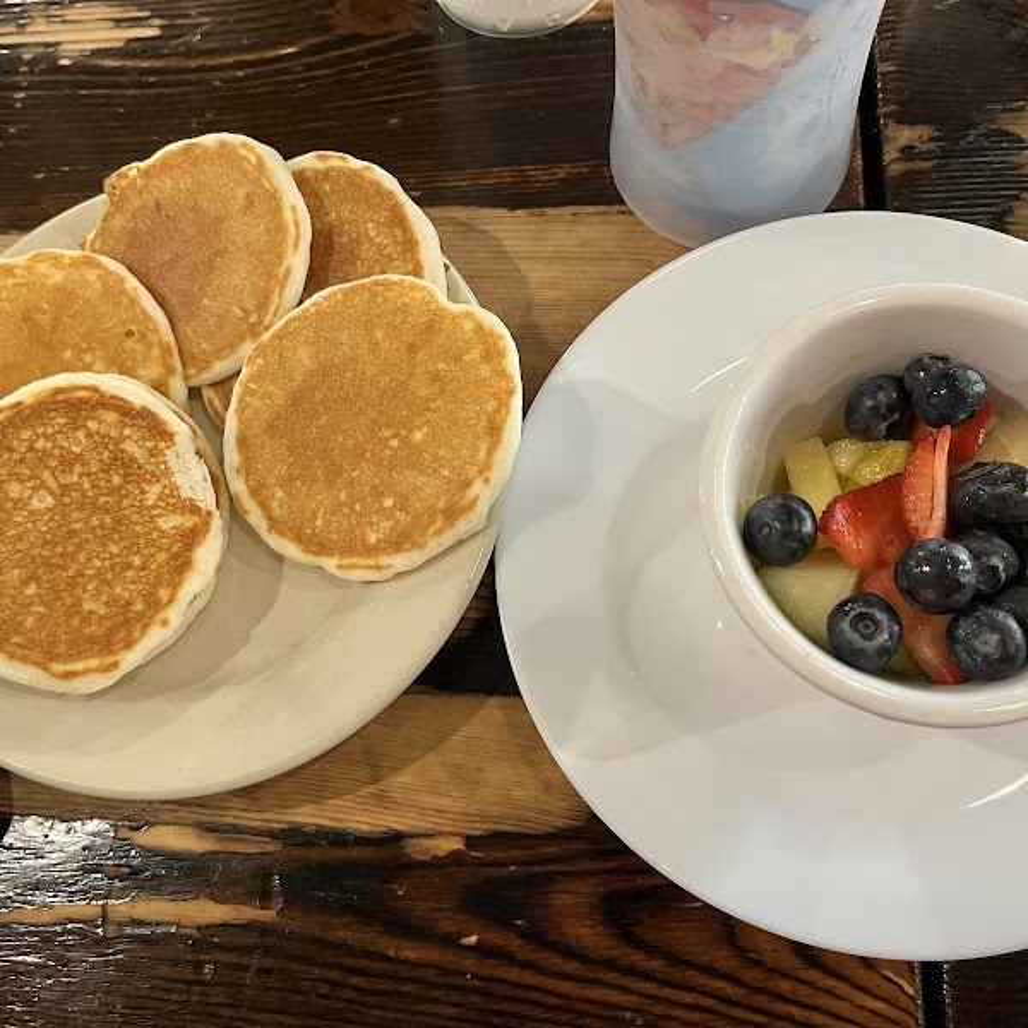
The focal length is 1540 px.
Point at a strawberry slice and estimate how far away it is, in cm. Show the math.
Location: (919, 631)
Endpoints: (876, 571), (958, 684)
Span in pixels = sqrt((958 - 876)^2 + (684 - 571)^2) = 140 px
Actual span: about 3.1 cm
Depth = focal length * actual span / span in pixels = 1540 * 3.1 / 140 = 34.1 cm
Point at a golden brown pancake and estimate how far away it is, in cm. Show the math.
Location: (372, 427)
Endpoints: (262, 533), (489, 314)
Span in pixels = sqrt((489 - 262)^2 + (533 - 314)^2) = 315 px
Actual span: about 8.4 cm
Depth = focal length * actual span / span in pixels = 1540 * 8.4 / 315 = 41.1 cm
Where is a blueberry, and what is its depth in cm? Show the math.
Location: (864, 631)
Endpoints: (845, 600), (884, 665)
Span in pixels = sqrt((884 - 845)^2 + (665 - 600)^2) = 76 px
Actual span: about 1.6 cm
Depth = focal length * actual span / span in pixels = 1540 * 1.6 / 76 = 32.4 cm
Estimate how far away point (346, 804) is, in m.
0.422
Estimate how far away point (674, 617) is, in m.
0.389
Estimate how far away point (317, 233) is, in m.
0.440
